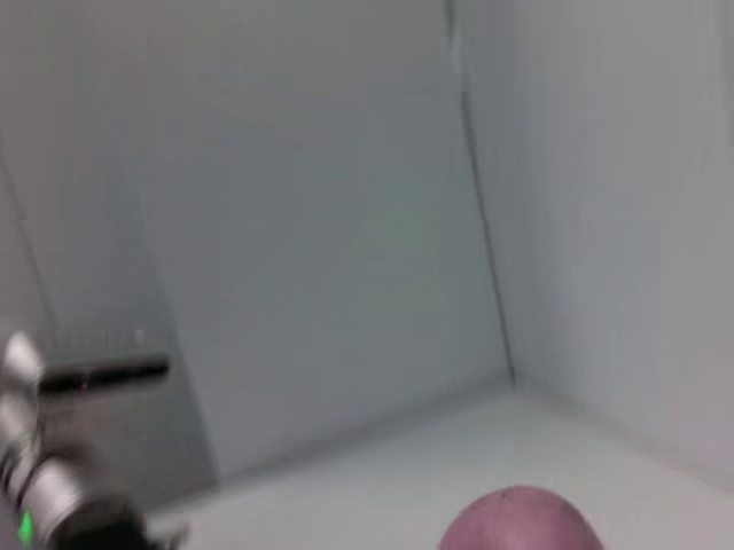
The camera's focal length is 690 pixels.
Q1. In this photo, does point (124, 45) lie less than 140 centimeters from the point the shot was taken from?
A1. yes

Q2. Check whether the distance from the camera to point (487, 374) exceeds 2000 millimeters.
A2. no

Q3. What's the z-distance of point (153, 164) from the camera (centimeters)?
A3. The depth is 76.2 centimeters.

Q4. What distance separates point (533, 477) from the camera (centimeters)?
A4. I'd estimate 70.1 centimeters.

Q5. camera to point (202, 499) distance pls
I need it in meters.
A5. I'd estimate 0.823 meters.

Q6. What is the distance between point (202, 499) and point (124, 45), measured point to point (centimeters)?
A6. Looks like 51.5 centimeters.

